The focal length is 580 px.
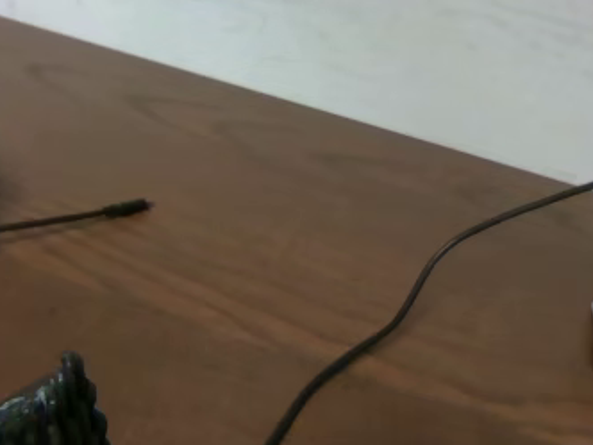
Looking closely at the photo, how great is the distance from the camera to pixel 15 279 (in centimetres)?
35.4

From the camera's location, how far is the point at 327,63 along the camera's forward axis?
601 millimetres

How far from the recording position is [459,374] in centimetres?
33.3

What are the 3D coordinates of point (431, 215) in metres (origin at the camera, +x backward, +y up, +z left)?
(-0.479, 0.006, -0.114)

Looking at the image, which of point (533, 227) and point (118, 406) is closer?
point (118, 406)

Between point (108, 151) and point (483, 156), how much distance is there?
364 millimetres

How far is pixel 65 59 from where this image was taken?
0.630 m

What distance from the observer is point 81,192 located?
43.5 centimetres

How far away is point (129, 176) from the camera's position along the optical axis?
0.463 metres

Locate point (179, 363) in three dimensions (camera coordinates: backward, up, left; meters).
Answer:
(-0.316, -0.073, 0.060)

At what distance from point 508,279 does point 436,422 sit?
0.510 ft

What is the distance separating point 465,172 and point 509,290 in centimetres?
18.0

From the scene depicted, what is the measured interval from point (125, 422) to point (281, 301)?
4.62 inches

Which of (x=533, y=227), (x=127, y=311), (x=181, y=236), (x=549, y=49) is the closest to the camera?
(x=127, y=311)

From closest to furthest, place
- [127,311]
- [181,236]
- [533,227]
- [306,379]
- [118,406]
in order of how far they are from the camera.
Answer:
[118,406]
[306,379]
[127,311]
[181,236]
[533,227]

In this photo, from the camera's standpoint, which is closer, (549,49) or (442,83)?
(549,49)

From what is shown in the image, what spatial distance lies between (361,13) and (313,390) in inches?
15.53

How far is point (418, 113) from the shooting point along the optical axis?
0.595m

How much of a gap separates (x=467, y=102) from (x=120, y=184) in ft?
1.119

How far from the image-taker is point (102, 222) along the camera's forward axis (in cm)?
40.8

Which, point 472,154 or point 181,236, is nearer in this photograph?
point 181,236

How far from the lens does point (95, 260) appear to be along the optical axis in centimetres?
37.6

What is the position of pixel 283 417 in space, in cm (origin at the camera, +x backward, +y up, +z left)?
(-29.4, -9.6, 0.6)
